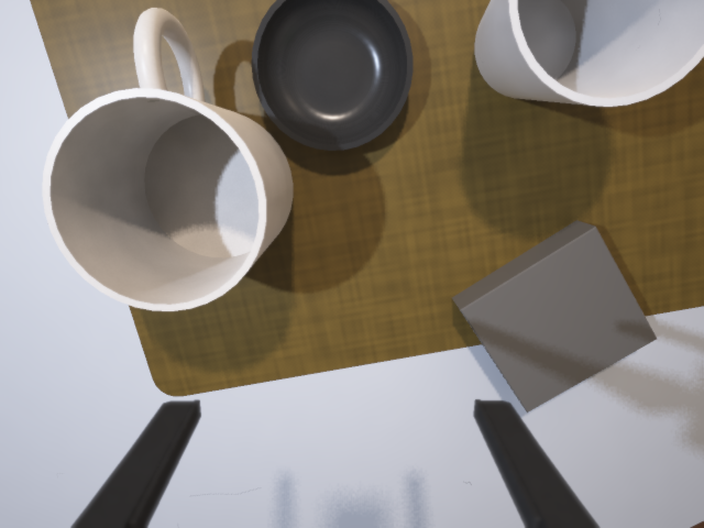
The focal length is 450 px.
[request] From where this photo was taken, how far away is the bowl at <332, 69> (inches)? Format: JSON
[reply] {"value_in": 9.7}
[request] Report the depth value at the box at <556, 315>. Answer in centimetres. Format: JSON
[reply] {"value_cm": 26.1}
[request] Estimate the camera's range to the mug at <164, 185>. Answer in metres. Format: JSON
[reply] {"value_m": 0.261}
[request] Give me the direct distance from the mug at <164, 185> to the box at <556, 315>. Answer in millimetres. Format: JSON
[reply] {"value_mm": 237}
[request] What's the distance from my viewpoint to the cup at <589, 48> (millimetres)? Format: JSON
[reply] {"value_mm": 233}
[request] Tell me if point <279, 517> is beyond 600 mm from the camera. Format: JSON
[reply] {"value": false}
